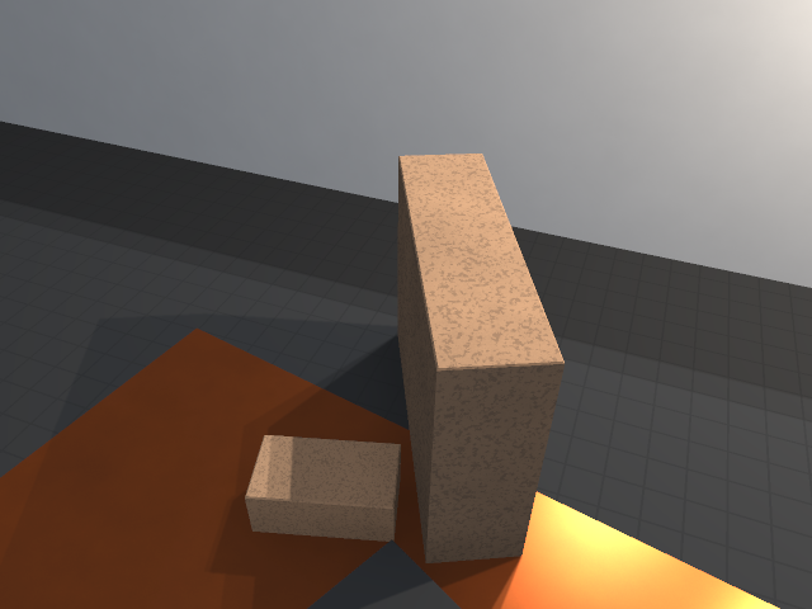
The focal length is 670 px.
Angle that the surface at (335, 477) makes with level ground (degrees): 0
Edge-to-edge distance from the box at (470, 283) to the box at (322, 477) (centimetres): 1
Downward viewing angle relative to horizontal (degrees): 39
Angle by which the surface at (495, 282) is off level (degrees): 0
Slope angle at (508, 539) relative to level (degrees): 90
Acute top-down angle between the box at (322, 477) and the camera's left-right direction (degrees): 4
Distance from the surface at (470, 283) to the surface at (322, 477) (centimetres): 14
